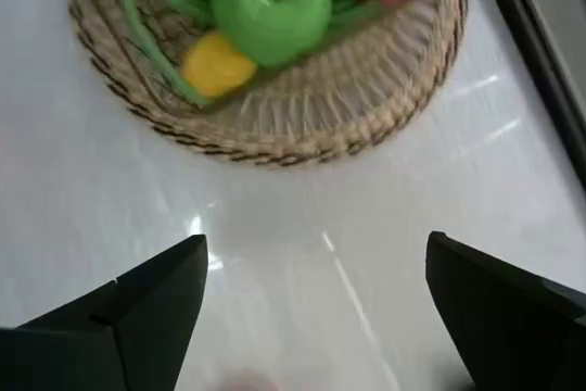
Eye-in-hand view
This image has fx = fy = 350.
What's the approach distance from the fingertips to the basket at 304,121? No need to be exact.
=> The remaining forward travel before the fingers are even with the basket at 304,121 is 0.23 m.
